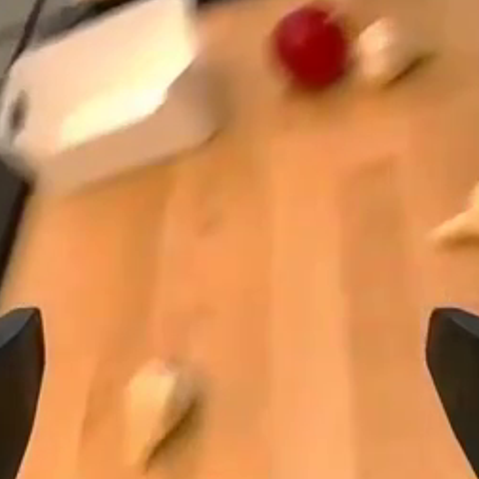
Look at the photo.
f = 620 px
> Depth reading at the glossy red tomato at (310, 42), in cm?
50.6 cm
> Can you estimate how wide the glossy red tomato at (310, 42) actually is, in cm?
5.6 cm
